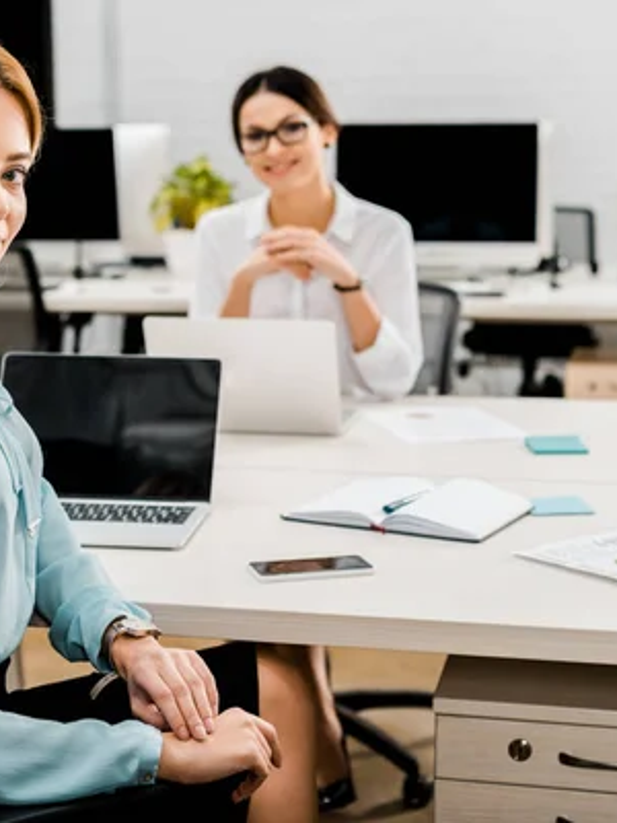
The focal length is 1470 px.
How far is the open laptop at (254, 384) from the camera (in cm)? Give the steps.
Edges: (145, 352), (338, 357)
True size across the view: about 32.0 cm
Size in pixels = sqrt((338 - 145)^2 + (357 - 352)^2) = 193 px
Depth = focal length * true size / size in pixels = 1470 * 32.0 / 193 = 243.7 cm
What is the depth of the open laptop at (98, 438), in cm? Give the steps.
Edges: (1, 375), (221, 375)
True size across the view: about 31.5 cm
Size in pixels = 221 - 1 = 220 px
Depth = focal length * true size / size in pixels = 1470 * 31.5 / 220 = 210.5 cm
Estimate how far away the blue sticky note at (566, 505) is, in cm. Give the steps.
Edges: (531, 510), (593, 510)
True size across the view: about 8.7 cm
Size in pixels = 593 - 531 = 62 px
Depth = focal length * true size / size in pixels = 1470 * 8.7 / 62 = 206.3 cm
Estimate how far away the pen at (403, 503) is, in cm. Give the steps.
Edges: (382, 512), (427, 490)
True size across the view: about 6.8 cm
Size in pixels = sqrt((427 - 382)^2 + (512 - 490)^2) = 50 px
Depth = focal length * true size / size in pixels = 1470 * 6.8 / 50 = 199.9 cm
